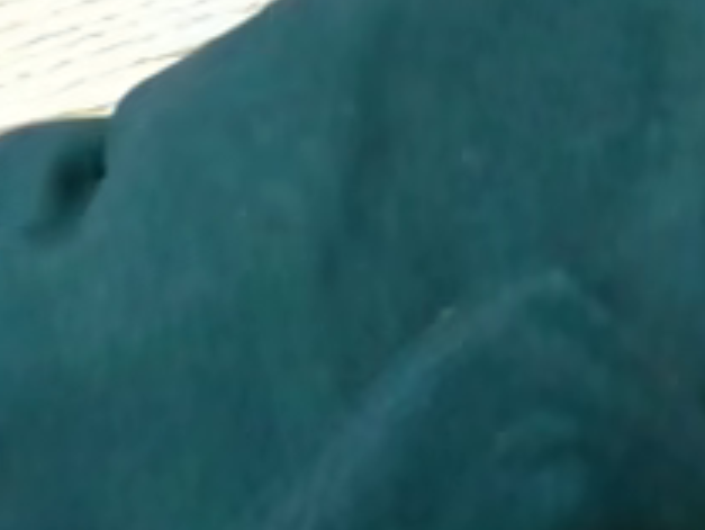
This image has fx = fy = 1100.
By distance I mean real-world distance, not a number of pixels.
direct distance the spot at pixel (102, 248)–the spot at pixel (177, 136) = 0.9 in
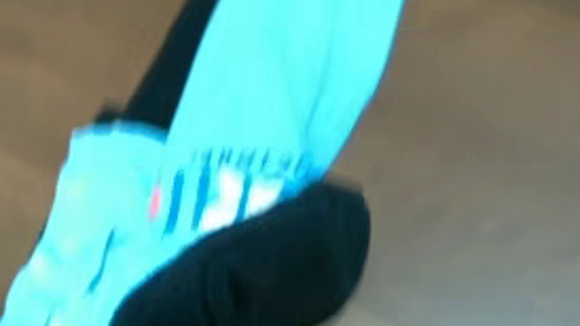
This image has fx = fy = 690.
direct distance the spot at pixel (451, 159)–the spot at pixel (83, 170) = 12.8 in
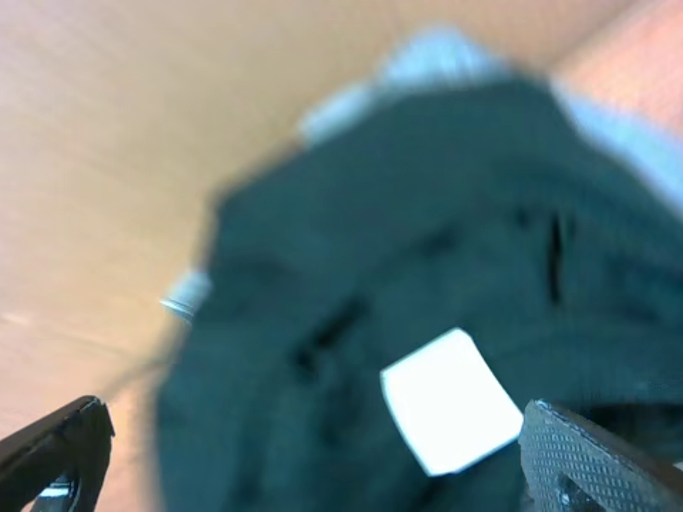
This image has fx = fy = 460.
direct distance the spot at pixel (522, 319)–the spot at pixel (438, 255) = 1.7 in
